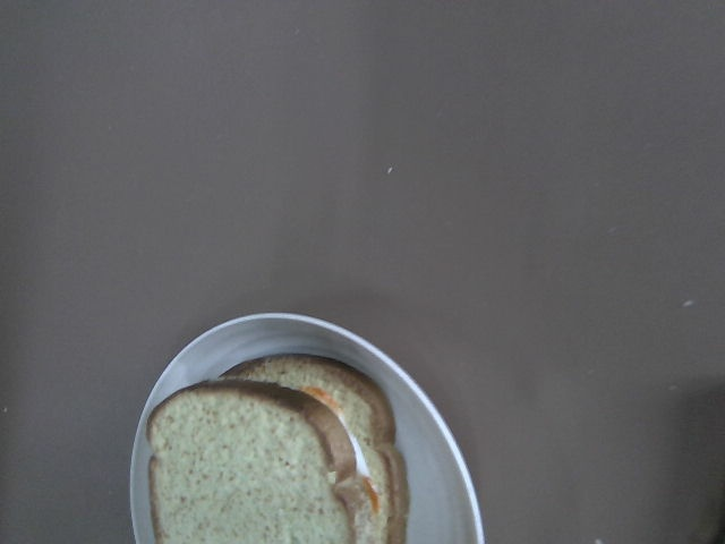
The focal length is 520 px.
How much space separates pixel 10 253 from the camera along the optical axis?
38.4 cm

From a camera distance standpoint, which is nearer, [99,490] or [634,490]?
[634,490]

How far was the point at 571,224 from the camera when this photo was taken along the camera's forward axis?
0.730 ft

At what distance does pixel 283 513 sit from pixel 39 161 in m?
0.307

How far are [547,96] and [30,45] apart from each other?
0.360 m

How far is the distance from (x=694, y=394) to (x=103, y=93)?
1.207 feet

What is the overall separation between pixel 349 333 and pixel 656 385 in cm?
13.1

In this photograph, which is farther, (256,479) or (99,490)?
(99,490)

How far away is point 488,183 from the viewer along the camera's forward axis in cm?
23.7

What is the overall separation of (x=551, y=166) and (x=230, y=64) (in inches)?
7.34

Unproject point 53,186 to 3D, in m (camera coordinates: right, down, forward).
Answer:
(-0.215, -0.058, 0.363)

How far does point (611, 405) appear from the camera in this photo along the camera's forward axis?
21.7 cm

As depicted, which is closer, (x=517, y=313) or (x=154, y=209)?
(x=517, y=313)

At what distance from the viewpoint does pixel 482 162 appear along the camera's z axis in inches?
9.37

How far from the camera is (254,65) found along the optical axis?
29.1 cm

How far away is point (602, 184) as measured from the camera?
217 millimetres

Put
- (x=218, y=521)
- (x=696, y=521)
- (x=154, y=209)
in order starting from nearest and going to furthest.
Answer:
(x=696, y=521) < (x=218, y=521) < (x=154, y=209)

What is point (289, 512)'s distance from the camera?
0.697 ft

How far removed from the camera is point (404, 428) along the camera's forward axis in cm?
24.5

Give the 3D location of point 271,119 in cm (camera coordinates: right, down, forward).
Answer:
(-5.1, -8.2, 28.6)

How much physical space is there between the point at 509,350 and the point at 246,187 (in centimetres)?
16.6

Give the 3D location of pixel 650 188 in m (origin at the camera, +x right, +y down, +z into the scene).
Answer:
(0.115, -0.033, 0.210)

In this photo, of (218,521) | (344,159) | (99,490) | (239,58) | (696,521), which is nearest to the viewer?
(696,521)
